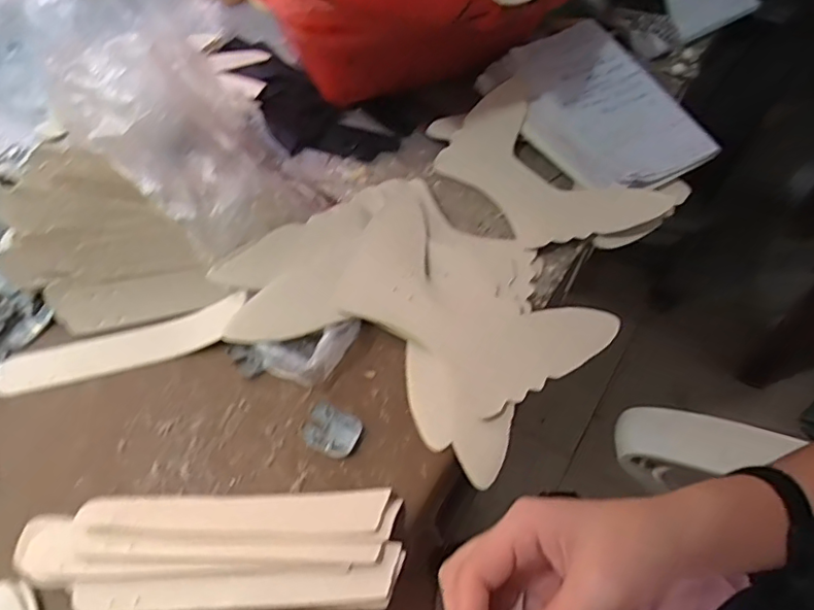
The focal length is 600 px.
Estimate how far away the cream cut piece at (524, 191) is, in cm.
59.2
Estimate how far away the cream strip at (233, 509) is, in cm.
37.5
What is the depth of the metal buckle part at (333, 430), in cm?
42.0
